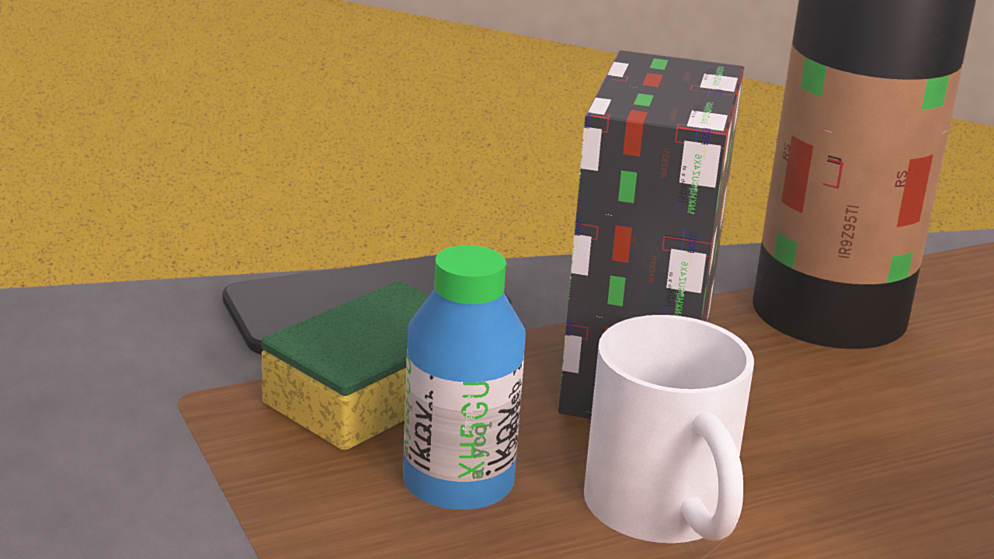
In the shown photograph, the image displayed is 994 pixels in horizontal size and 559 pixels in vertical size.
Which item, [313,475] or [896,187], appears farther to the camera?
[896,187]

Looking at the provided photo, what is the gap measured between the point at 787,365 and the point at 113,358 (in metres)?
0.35

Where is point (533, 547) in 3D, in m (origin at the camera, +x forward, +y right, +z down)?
(0.646, 0.016, 0.115)

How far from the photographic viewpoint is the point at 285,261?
116.49 inches

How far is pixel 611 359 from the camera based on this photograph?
67.0 cm

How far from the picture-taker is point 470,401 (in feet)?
2.11

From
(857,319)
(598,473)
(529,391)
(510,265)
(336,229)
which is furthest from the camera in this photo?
(336,229)

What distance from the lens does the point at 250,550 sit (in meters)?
0.63

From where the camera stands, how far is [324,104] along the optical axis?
3.73m

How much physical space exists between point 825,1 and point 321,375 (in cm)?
31.2

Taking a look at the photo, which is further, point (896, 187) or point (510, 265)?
point (510, 265)

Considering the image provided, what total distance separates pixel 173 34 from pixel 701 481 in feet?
12.19

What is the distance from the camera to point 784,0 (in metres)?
3.97

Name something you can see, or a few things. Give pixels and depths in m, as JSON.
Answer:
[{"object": "box", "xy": [647, 203], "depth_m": 0.683}, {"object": "bottle", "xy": [463, 384], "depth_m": 0.638}]

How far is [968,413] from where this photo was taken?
76.6 cm

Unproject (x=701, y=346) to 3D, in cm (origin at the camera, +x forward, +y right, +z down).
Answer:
(67.8, 9.2, 3.0)

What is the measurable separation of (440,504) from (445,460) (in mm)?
24

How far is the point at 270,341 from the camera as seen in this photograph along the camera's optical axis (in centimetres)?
71.7
